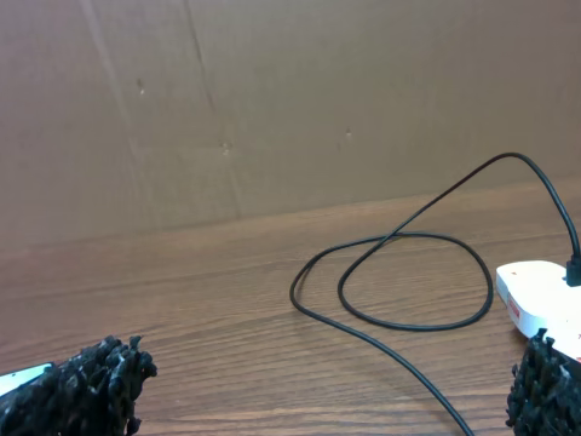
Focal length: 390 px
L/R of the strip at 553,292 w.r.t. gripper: right
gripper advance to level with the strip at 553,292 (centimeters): 17.6
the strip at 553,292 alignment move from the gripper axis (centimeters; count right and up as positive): 16.9, -10.5
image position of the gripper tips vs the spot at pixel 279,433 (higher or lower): higher
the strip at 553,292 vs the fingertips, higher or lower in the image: higher
